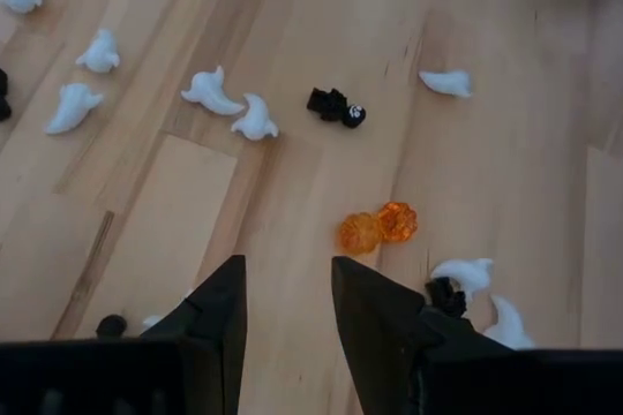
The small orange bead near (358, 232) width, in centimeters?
2.4 cm

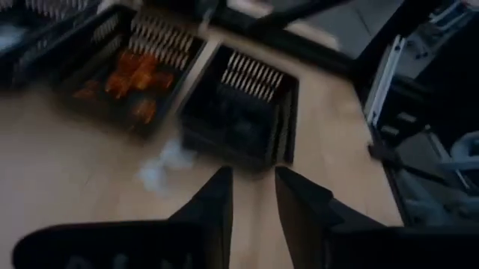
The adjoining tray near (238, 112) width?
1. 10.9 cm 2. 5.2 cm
1

